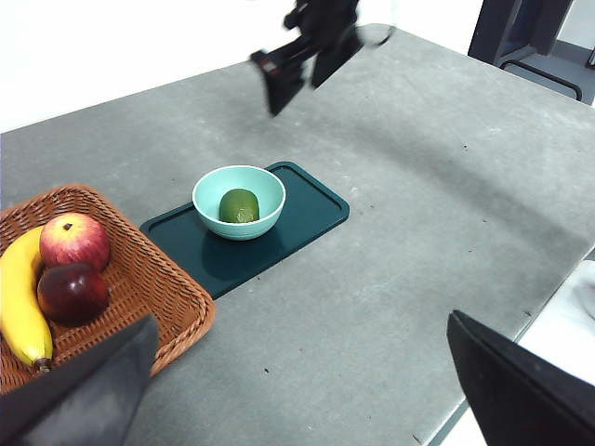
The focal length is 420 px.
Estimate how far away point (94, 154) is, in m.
0.685
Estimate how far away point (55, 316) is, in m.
0.431
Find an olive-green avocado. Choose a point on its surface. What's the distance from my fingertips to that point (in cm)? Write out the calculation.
Where the fingertips would meet: pixel (307, 324), depth ≈ 12.3 cm
Olive-green avocado: pixel (238, 205), depth ≈ 55.2 cm
Forward = object depth - fingertip depth = 55.2 - 12.3 = 42.9 cm
Right of the fingertips ≈ -8.7 cm
Down from the fingertips ≈ -5.3 cm
Total distance = √(forward² + right² + down²) = √(42.9² + (-8.7)² + (-5.3)²) = 44.1 cm
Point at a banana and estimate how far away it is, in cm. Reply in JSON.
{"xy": [19, 296], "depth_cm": 43.0}
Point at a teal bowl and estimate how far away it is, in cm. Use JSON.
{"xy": [216, 190], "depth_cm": 57.8}
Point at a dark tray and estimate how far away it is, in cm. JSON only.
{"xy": [307, 215], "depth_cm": 60.9}
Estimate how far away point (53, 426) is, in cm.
8.0
